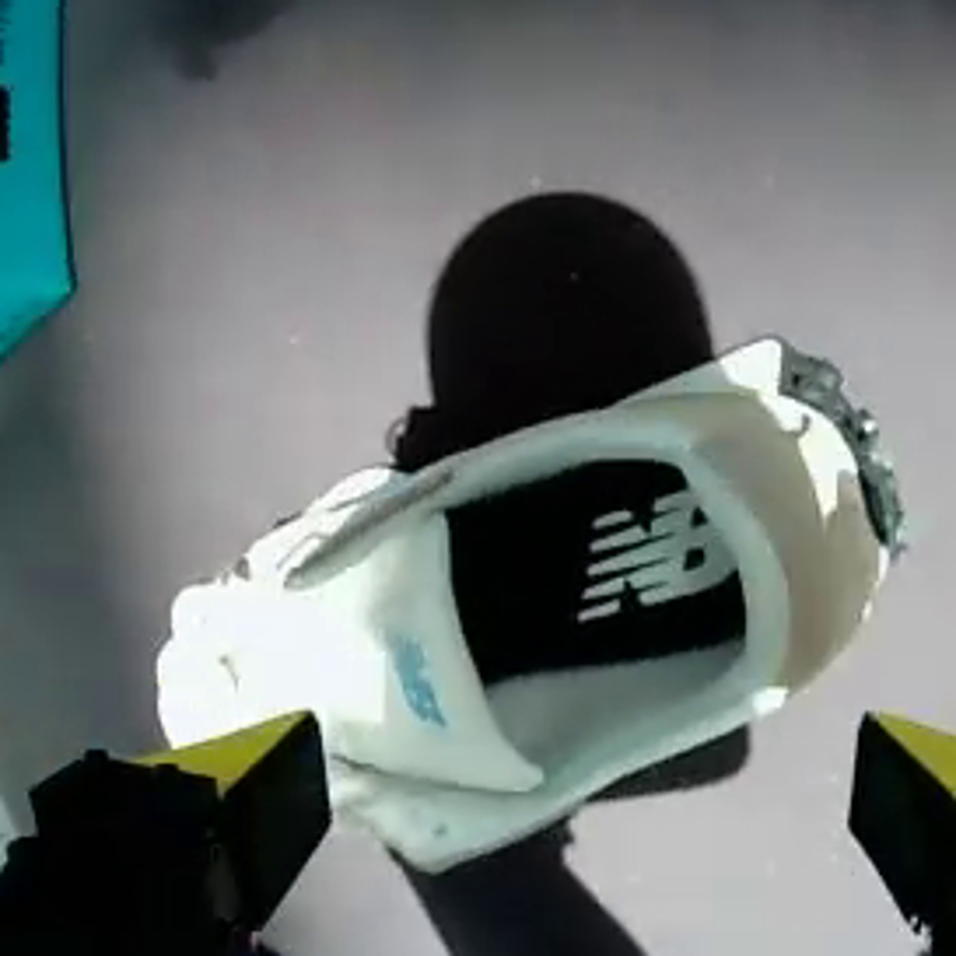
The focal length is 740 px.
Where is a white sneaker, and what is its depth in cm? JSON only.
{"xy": [618, 534], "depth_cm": 21.6}
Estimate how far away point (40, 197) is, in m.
0.313
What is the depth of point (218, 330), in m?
0.301
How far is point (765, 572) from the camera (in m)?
0.133
